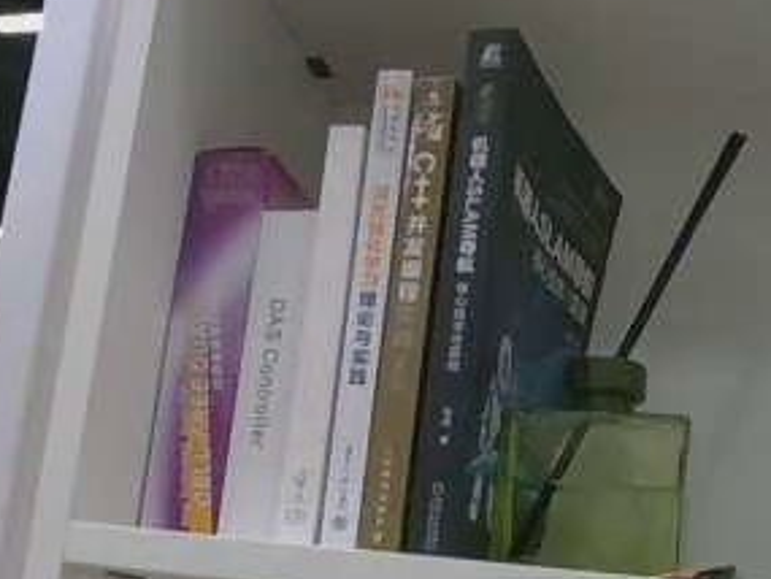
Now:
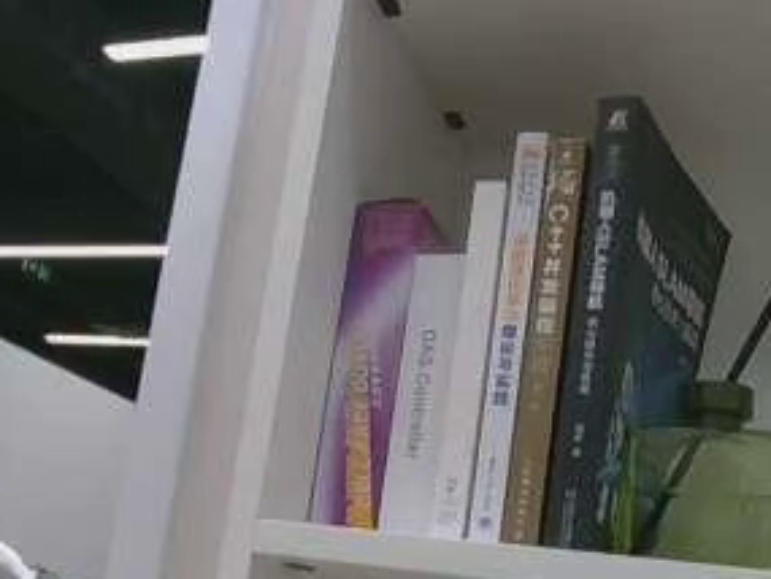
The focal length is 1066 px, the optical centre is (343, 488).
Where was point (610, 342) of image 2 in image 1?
[482, 312]
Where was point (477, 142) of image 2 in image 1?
[345, 91]
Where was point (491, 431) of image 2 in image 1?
[346, 415]
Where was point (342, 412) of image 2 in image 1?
[177, 396]
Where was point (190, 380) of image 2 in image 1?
[30, 360]
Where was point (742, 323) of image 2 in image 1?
[634, 293]
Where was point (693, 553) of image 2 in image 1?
[579, 557]
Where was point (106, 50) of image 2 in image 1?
out of view
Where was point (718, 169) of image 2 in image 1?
[608, 125]
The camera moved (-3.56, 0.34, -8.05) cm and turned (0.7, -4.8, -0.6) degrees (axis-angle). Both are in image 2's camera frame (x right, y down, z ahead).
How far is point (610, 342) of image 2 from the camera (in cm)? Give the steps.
Same point in image 1: (482, 312)
Lens distortion: small
With the camera's turn undone = (482, 312) rotated by (-0.7, 4.8, 0.6) degrees = (575, 325)
Shift in x = 575 − 610 = -35 px
Pixels from centre = 575 − 343 = 232 px
Depth = (focal length × move right − pixels from centre × move ahead) / shift = (1066 × (-3.56) − 232 × (-8.05)) / (-35) = (-3794.96 − (-1867.6)) / (-35) = -1927.36 / (-35) = 55.1 cm
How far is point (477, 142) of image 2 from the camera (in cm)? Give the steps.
Same point in image 1: (345, 91)
Lens distortion: small
With the camera's turn undone = (345, 91) rotated by (-0.7, 4.8, 0.6) degrees = (438, 105)
Shift in x = 438 − 477 = -39 px
Pixels from centre = 438 − 343 = 95 px
Depth = (focal length × move right − pixels from centre × move ahead) / shift = (1066 × (-3.56) − 95 × (-8.05)) / (-39) = (-3794.96 − (-764.75)) / (-39) = -3030.21 / (-39) = 77.7 cm
